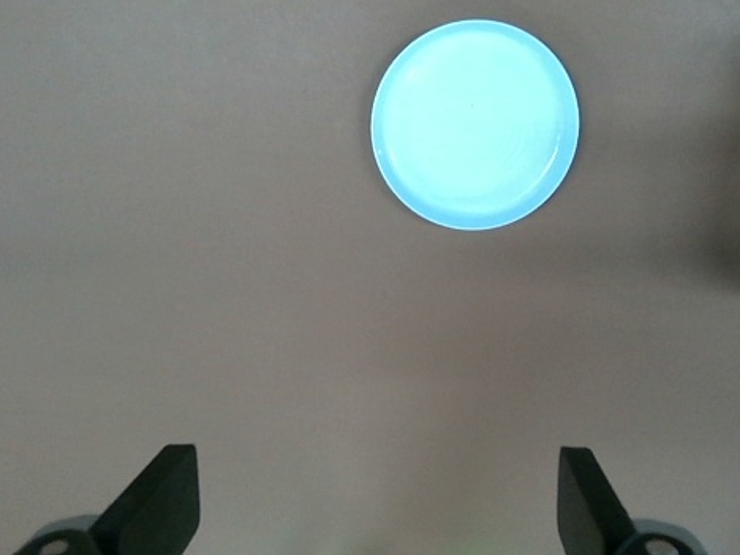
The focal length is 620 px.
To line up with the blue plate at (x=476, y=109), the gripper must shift right.
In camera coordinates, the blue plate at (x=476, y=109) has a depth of 55.4 centimetres.
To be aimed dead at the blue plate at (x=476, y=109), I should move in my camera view up.
